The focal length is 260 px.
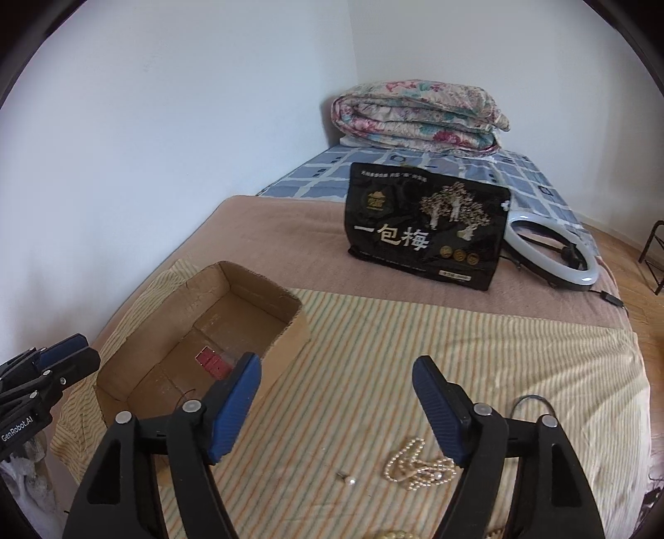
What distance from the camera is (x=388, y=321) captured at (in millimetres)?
310

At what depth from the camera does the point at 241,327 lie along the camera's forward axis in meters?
0.316

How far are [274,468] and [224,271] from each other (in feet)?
0.865

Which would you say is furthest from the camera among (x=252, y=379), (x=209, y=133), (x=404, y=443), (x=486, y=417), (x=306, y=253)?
(x=209, y=133)

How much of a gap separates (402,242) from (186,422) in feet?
1.130

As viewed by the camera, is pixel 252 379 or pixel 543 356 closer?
pixel 252 379

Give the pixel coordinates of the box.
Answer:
(286, 327)

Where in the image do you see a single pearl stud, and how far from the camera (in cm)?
(351, 481), 18.2 cm

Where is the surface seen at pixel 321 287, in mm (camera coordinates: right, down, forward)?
(-19, -2, 368)

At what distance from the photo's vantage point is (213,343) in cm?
30.0

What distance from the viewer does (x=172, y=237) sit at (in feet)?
1.622

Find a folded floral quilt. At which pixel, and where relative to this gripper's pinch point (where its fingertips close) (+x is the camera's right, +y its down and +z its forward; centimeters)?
(419, 116), offset (33.9, -72.5, 67.8)

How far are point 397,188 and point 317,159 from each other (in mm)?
714

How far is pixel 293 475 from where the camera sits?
19.0 cm

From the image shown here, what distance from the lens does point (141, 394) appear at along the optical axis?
0.245 meters

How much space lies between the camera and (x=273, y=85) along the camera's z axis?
24.00 inches

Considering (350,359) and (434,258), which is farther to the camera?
(434,258)

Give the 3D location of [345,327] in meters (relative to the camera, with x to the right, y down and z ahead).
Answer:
(0.014, 0.048, 0.311)

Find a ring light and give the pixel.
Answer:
[552, 253]

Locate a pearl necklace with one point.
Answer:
[415,462]

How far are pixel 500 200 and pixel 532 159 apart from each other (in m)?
1.347

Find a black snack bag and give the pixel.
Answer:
(427, 228)

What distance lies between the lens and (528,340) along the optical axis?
0.256 metres
